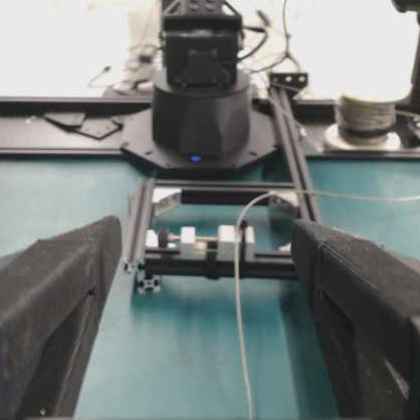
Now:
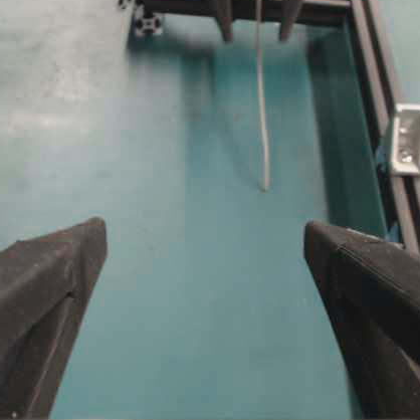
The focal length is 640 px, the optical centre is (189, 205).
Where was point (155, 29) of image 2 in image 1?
[154, 287]
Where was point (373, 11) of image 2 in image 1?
hidden
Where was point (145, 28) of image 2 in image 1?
[146, 287]
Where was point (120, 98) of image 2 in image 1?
[126, 349]
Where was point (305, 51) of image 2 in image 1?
[279, 299]
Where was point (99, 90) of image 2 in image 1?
[110, 343]
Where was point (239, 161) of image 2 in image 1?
[227, 400]
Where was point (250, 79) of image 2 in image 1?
[234, 327]
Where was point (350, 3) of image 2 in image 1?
hidden
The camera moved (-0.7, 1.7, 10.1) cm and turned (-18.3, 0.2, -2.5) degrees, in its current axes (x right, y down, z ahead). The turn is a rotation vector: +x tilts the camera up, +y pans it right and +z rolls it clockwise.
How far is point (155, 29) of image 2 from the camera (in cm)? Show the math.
In image 1: (154, 287)
Lens distortion: small
Corrected for the turn = (154, 287) rotated by (18.3, -0.2, 2.5) degrees = (152, 79)
Shift in y = 79 − 29 = 50 px
Pixels from centre = 79 − 205 = -126 px
Depth = (focal length × move down − pixels from centre × move ahead) ÷ shift = (640 × 1.7 − (-126) × 10.1) ÷ 50 = (1088 − (-1272.6)) ÷ 50 = 2360.6 ÷ 50 = 47.2 cm
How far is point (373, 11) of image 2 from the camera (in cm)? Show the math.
In image 1: hidden, so can't triangulate
Estimated depth ≈ 45.5 cm
